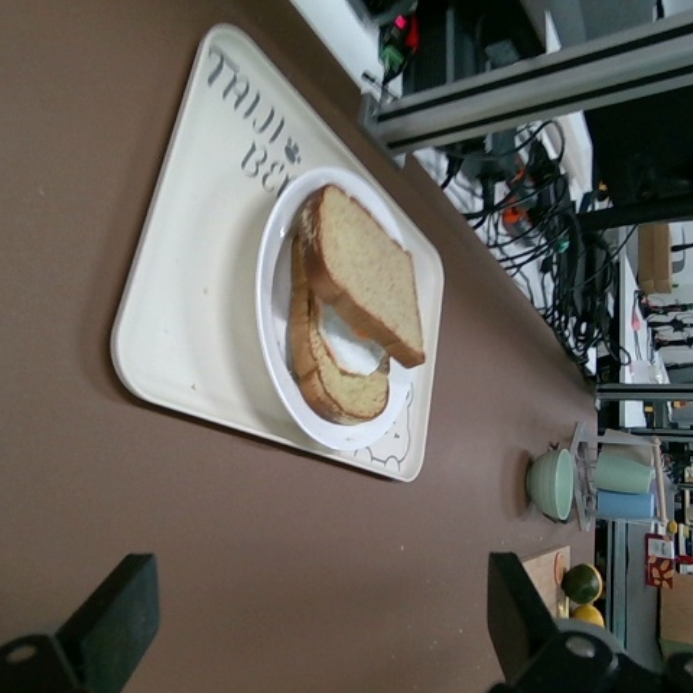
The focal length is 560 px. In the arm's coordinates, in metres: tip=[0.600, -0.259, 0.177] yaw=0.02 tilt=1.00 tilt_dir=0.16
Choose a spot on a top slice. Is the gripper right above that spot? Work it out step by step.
Top slice: pixel (360, 270)
Spot straight below the gripper: (22, 497)
Offset right in the picture ≈ 0.218 m
Offset up in the picture ≈ 0.130 m
Picture right, in the arm's axes = (cos(yaw), sin(yaw)) = (cos(0.02), sin(0.02)) = (1.000, 0.020)
Picture up, in the arm's axes = (-sin(yaw), cos(yaw)) = (-0.020, 1.000)
Move = offset right × picture right + offset up × picture up = 0.218 × (1.000, 0.020) + 0.130 × (-0.020, 1.000) = (0.215, 0.134) m
Goal = tip + move = (0.600, -0.259) + (0.215, 0.134) = (0.815, -0.125) m
Distance to move = √(0.215² + 0.134²) = 0.253 m
Lined up (within 0.02 m)? 0.253 ≥ 0.02, so no
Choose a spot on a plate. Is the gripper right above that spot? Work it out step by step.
Plate: pixel (273, 267)
Spot straight below the gripper: (22, 497)
Offset right in the picture ≈ 0.179 m
Offset up in the picture ≈ 0.133 m
Picture right, in the arm's axes = (cos(yaw), sin(yaw)) = (cos(0.02), sin(0.02)) = (1.000, 0.020)
Picture up, in the arm's axes = (-sin(yaw), cos(yaw)) = (-0.020, 1.000)
Move = offset right × picture right + offset up × picture up = 0.179 × (1.000, 0.020) + 0.133 × (-0.020, 1.000) = (0.176, 0.137) m
Goal = tip + move = (0.600, -0.259) + (0.176, 0.137) = (0.776, -0.122) m
Distance to move = √(0.176² + 0.137²) = 0.223 m
Lined up (within 0.02 m)? 0.223 ≥ 0.02, so no
